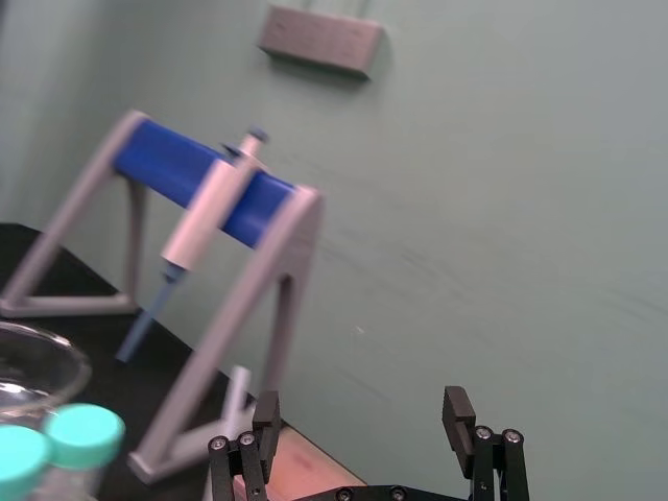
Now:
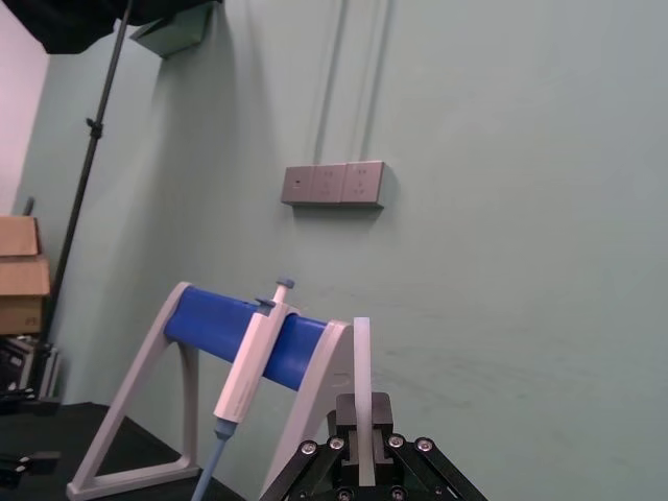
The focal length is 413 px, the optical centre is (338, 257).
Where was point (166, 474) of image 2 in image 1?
[102, 307]
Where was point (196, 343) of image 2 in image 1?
[148, 182]
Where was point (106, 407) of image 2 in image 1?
[37, 232]
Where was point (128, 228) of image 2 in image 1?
[69, 35]
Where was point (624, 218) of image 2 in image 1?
[605, 149]
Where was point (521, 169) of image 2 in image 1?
[524, 72]
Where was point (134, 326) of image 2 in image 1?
[72, 153]
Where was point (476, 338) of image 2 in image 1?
[429, 235]
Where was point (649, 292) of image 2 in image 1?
[600, 225]
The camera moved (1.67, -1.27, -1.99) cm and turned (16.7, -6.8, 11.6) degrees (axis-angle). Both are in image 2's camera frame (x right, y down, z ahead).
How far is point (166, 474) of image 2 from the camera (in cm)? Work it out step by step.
Match in image 1: (102, 307)
Lens distortion: small
Without the rotation = (102, 307) rotated by (-16.7, 6.8, -11.6) degrees = (172, 475)
Parallax in x = 172 - 166 = 6 px, too small to triangulate
Estimated depth ≈ 55.1 cm
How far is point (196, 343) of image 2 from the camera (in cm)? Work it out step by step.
Match in image 1: (148, 182)
Lens distortion: small
Without the rotation = (148, 182) rotated by (-16.7, 6.8, -11.6) degrees = (205, 337)
Parallax in x = 205 - 196 = 9 px, too small to triangulate
Estimated depth ≈ 48.5 cm
